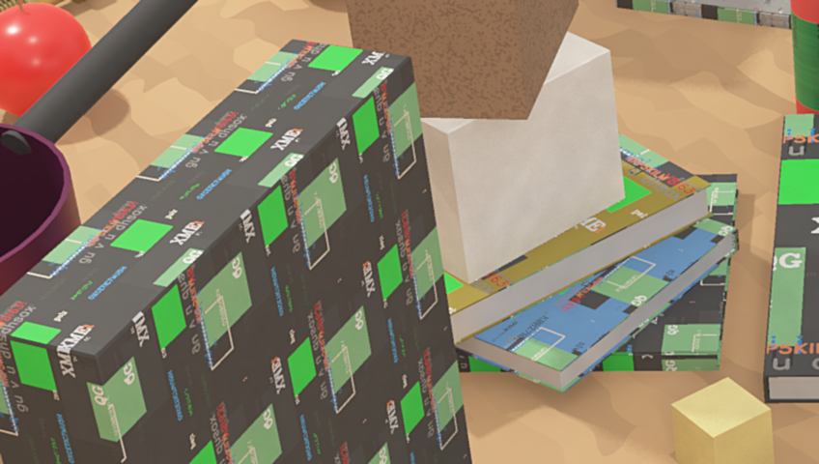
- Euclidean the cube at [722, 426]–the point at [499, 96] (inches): 7.1
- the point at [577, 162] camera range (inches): 45.3
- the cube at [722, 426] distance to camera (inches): 40.7
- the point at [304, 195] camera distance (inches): 31.1
